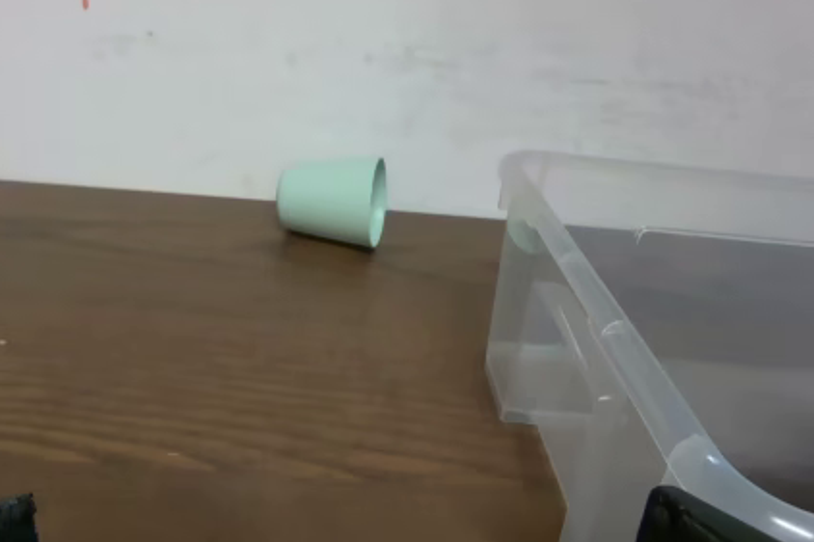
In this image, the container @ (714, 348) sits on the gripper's right.
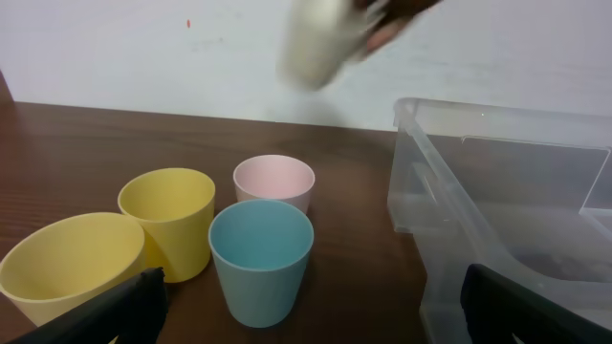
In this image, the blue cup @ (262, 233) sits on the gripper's left.
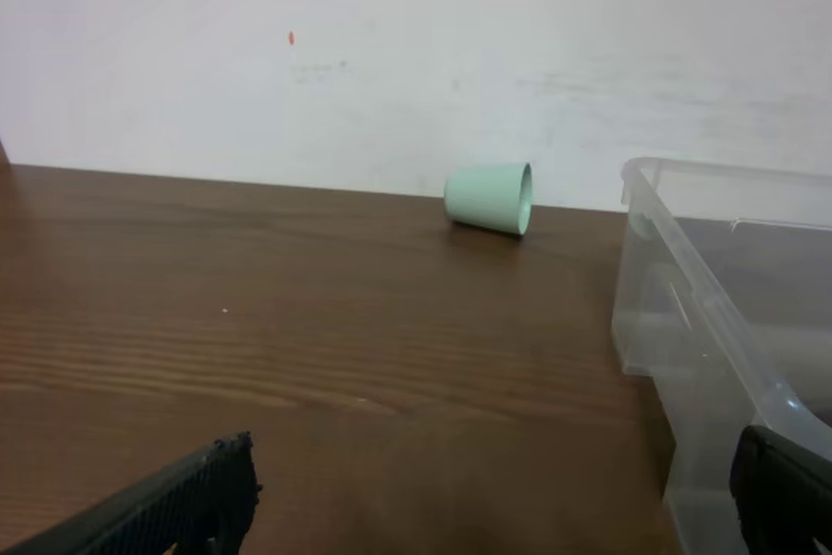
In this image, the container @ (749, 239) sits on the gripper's right.
